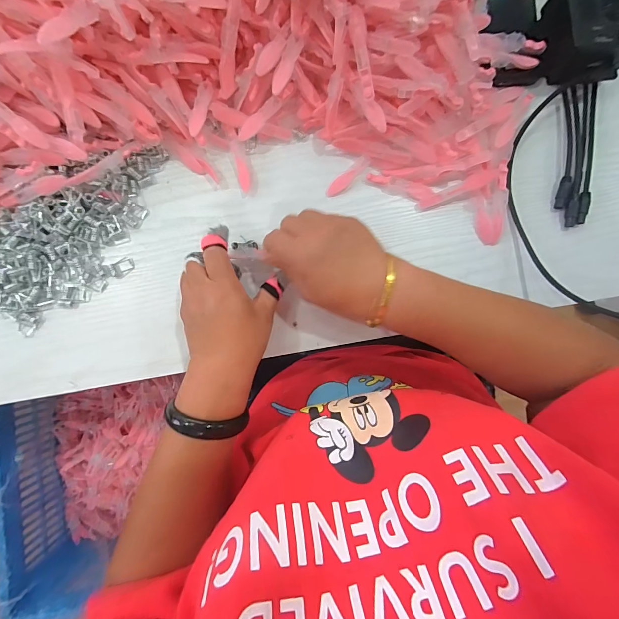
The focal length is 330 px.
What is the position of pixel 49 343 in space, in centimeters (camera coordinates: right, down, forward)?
(-26.3, 3.4, 33.3)

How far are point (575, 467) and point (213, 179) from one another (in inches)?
14.74

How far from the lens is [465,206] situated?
34.8 cm

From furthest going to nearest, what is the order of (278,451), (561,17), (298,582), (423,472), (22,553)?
1. (22,553)
2. (561,17)
3. (278,451)
4. (423,472)
5. (298,582)

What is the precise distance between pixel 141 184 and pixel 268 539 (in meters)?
0.338

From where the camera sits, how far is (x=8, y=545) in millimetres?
648

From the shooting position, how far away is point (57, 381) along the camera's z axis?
0.328 meters

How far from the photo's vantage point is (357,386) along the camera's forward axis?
38.2 centimetres

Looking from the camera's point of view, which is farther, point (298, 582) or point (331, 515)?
point (331, 515)

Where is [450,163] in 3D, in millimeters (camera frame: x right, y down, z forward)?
(141, -147, 333)

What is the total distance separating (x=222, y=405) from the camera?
275 millimetres

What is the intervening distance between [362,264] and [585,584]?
21.7cm

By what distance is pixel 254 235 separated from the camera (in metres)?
0.344

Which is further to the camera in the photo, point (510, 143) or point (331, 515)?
point (510, 143)

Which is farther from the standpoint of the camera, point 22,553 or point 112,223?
point 22,553

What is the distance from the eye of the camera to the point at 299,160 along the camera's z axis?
34.9 centimetres

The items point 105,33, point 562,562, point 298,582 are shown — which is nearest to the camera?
point 562,562

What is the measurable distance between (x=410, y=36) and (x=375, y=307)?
9.64 inches

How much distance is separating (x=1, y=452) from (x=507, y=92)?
100.9cm

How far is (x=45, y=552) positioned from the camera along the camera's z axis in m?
0.727

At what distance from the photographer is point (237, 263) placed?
0.339m

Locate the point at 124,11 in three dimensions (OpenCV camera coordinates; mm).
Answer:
(-156, -253, 275)

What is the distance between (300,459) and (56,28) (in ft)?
1.258
